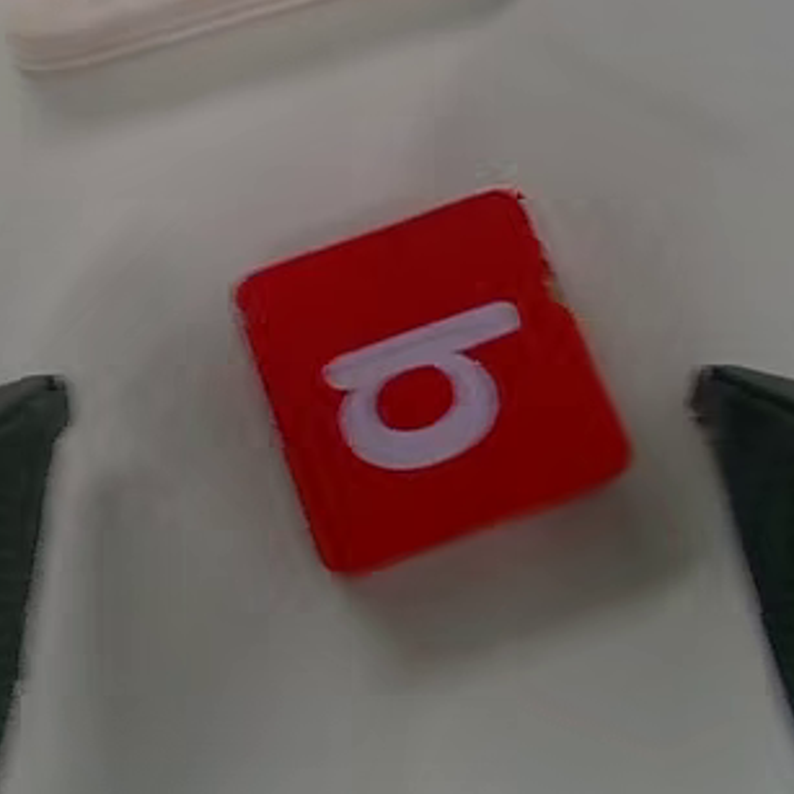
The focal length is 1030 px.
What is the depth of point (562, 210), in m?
0.12
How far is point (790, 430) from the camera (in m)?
0.08
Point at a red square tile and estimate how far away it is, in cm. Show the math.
Location: (440, 407)
Opposite edges: (279, 433), (576, 326)
Span in the image = √((576 − 279)² + (433 − 326)²) = 316 px
Physical span ≈ 3.2 cm
Distance = focal length × physical span ÷ span in the image = 1030 × 3.2 ÷ 316 = 10.4 cm
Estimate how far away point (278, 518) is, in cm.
11.4
